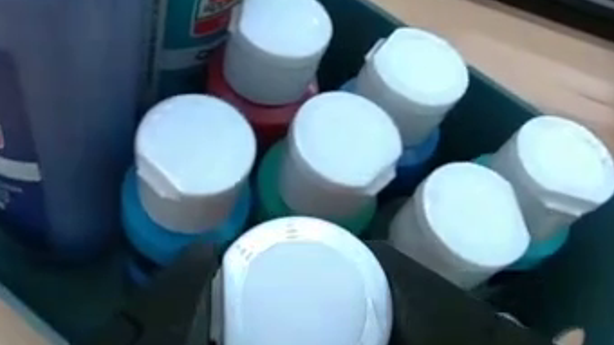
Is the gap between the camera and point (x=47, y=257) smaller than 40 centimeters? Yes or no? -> yes
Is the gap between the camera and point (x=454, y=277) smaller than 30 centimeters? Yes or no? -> yes
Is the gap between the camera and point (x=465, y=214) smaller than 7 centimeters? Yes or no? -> no
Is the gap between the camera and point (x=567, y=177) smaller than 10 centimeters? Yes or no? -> no
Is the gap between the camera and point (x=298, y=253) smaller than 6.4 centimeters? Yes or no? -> no
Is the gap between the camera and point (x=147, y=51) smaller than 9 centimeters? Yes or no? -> no
